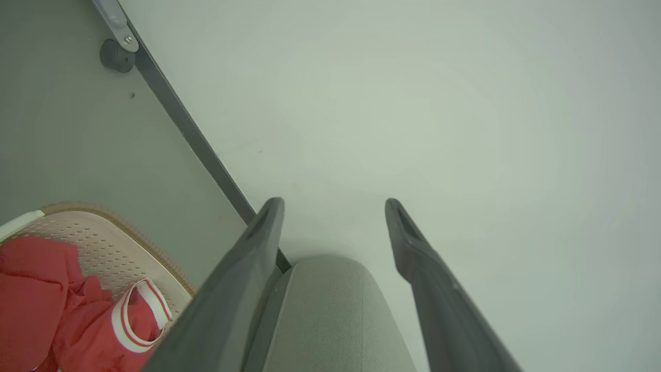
The image puts the spot at (x=447, y=157) at a depth of 24.0 inches.
In camera coordinates, the spot at (x=329, y=189) has a depth of 27.1 inches.
The camera sees the spot at (x=579, y=298) at a depth of 32.7 inches.
